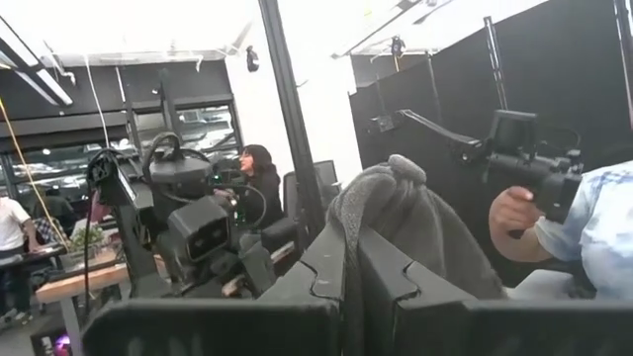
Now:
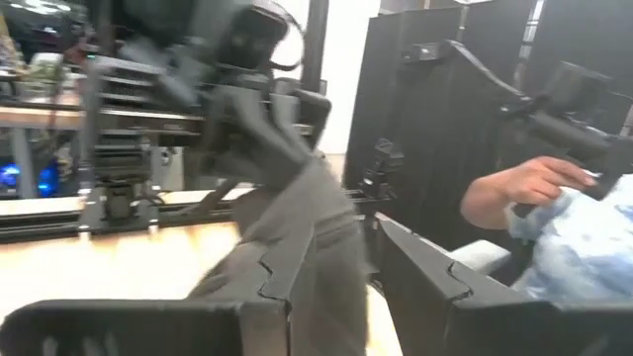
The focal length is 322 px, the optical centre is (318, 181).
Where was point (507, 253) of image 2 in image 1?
[570, 276]
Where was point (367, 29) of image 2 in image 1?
[350, 107]
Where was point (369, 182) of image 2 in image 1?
hidden
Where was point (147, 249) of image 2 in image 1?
out of view
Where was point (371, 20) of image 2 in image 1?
[351, 97]
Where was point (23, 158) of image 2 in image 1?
[73, 326]
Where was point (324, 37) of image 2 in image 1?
[305, 137]
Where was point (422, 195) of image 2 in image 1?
hidden
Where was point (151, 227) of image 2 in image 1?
out of view
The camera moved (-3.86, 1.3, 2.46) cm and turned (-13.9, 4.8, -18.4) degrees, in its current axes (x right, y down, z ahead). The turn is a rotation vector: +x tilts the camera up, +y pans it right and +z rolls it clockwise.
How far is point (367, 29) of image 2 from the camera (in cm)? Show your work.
In image 1: (350, 107)
Lens distortion: small
With the camera's turn undone = (350, 107) rotated by (13.9, -4.8, 18.4) degrees = (361, 32)
Shift in x = 361 - 367 = -6 px, too small to triangulate
Estimated depth ≈ 287.3 cm
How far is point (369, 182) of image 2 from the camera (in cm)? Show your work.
In image 1: hidden, so can't triangulate
Estimated depth ≈ 88.0 cm
